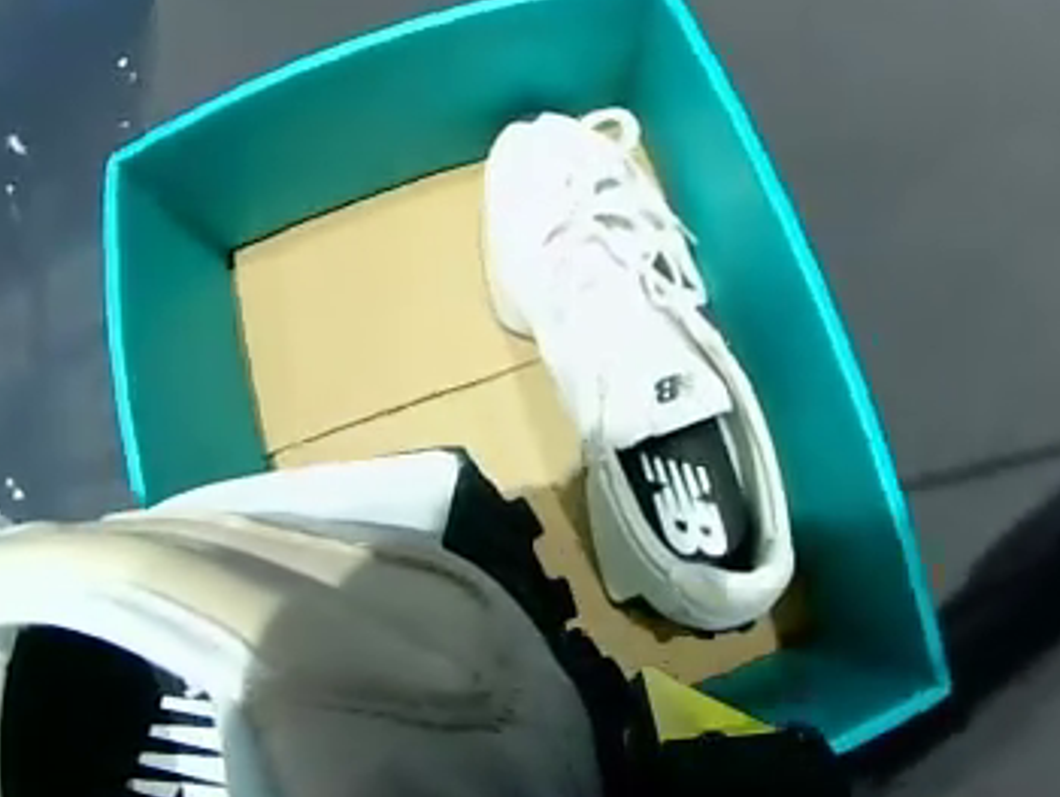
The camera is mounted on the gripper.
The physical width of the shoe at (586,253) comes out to 73 millimeters.
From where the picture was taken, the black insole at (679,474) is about 316 millimeters away.
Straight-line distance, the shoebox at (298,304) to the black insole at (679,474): 257 millimeters.
